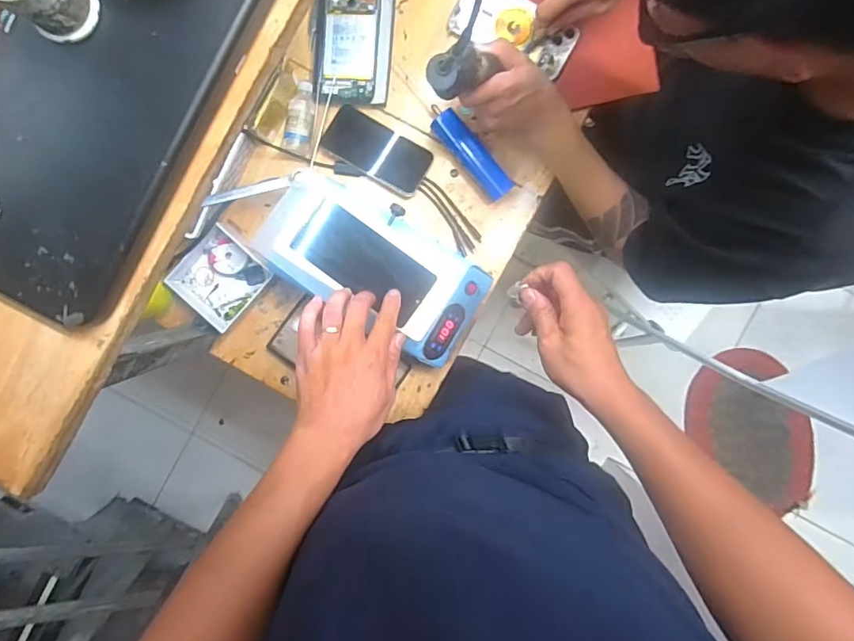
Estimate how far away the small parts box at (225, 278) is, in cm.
66.6
